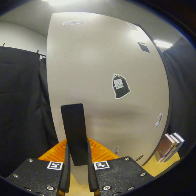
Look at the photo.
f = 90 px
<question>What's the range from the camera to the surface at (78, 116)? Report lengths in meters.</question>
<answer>0.12</answer>
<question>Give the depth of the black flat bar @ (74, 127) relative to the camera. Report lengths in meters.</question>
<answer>0.12</answer>
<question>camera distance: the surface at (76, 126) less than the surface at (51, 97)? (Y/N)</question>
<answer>Y</answer>
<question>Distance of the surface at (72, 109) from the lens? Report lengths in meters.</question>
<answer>0.12</answer>
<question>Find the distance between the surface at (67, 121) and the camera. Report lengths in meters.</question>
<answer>0.12</answer>
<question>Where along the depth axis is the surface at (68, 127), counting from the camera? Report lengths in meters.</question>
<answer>0.12</answer>
